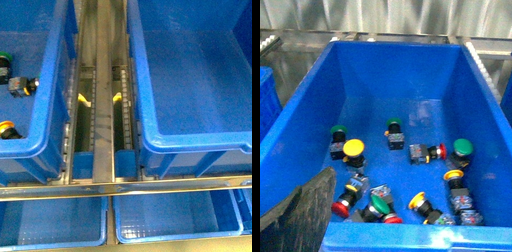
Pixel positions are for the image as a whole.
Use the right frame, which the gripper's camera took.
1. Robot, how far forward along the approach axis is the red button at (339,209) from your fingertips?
15.9 cm
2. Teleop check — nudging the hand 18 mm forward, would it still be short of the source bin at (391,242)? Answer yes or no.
yes
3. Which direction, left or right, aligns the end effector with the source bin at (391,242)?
left
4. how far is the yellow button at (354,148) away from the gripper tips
34.2 cm
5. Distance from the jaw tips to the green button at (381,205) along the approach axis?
15.7 cm
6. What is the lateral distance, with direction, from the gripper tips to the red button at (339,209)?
left by 11.0 cm
